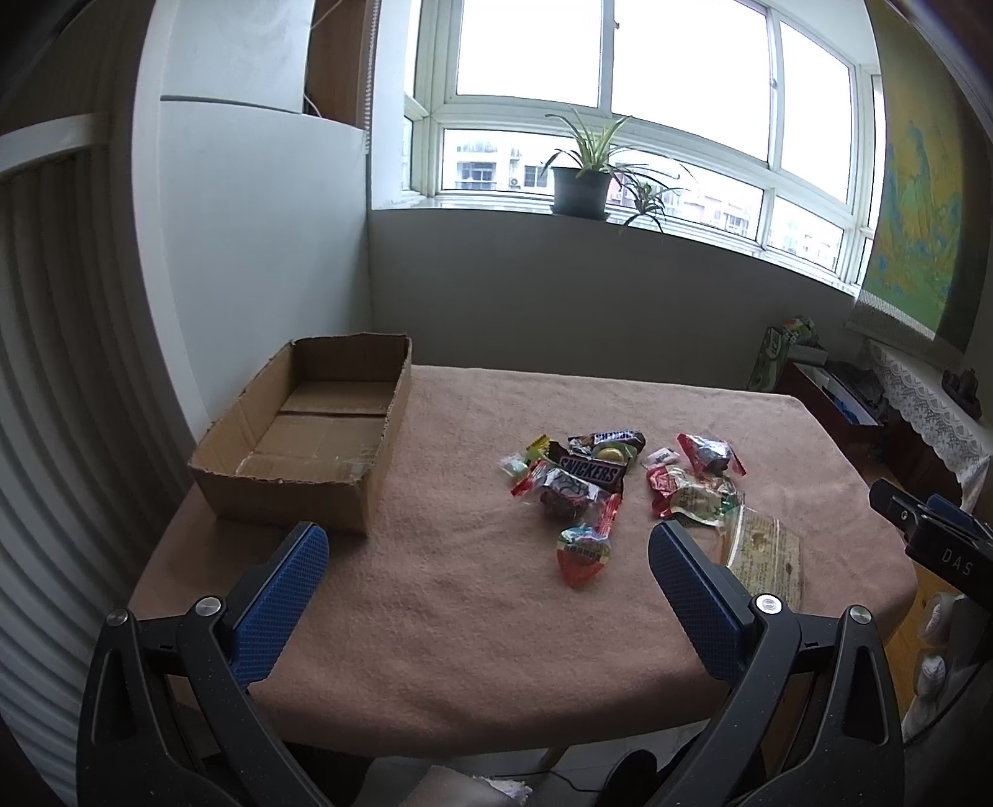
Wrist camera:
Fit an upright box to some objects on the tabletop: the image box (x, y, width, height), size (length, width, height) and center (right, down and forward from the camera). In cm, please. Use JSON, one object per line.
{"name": "red snack package", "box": [556, 494, 66, 94], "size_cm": [8.9, 3.7, 1.8], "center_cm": [8.1, 10.6, 28.2]}

